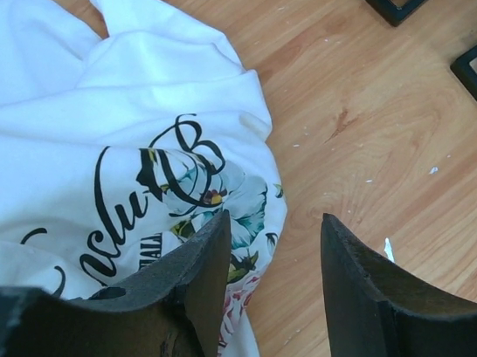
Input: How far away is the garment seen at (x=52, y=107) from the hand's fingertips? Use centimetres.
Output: About 13.7 centimetres straight-line.
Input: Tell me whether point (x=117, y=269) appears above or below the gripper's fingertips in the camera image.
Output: Point (x=117, y=269) appears below the gripper's fingertips in the camera image.
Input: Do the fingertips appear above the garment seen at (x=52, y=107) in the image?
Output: No.
